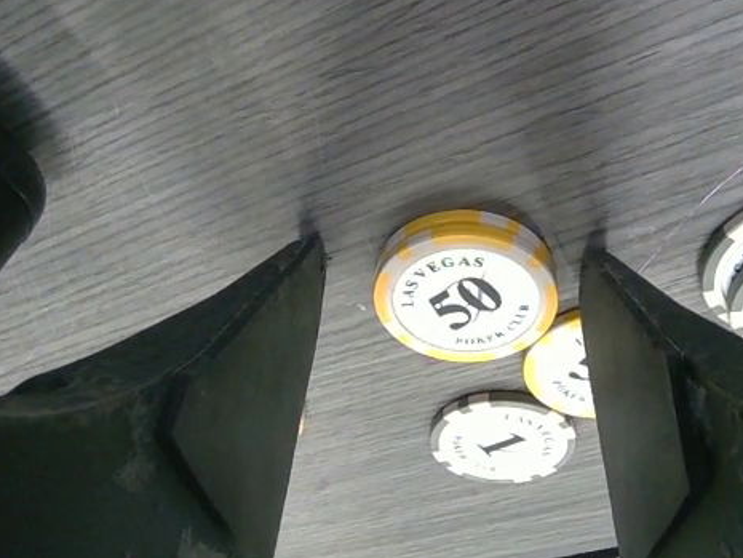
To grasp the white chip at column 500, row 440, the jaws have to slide right.
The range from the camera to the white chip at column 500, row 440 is 187 mm.
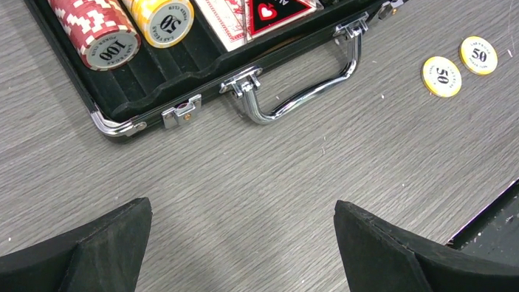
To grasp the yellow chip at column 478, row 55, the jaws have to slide right.
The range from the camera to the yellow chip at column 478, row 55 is 303 mm.
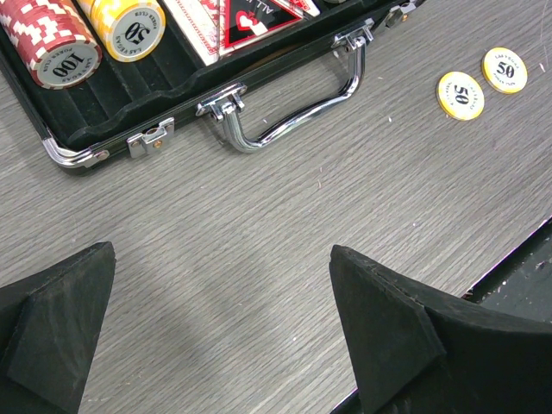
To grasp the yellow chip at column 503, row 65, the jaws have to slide right.
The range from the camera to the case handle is 213 mm.
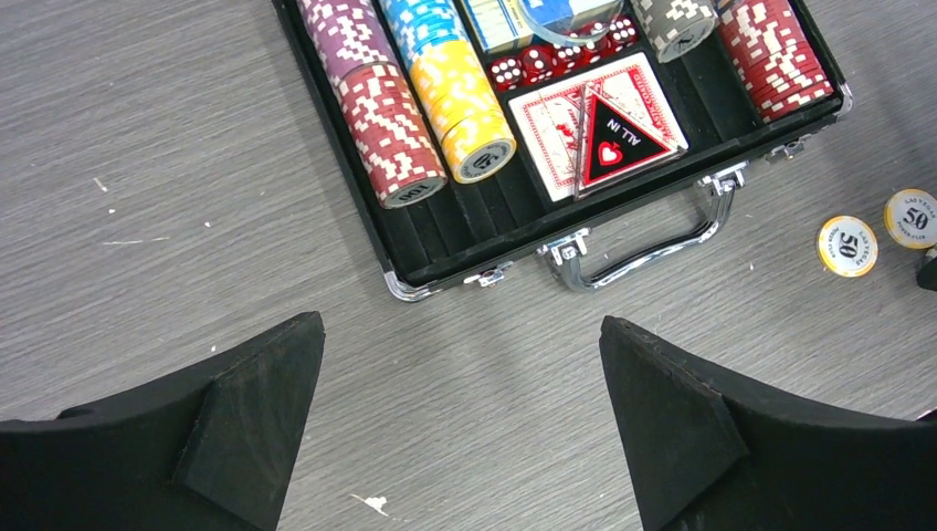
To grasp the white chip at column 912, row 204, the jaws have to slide right.
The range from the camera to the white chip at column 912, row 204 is 313 mm.
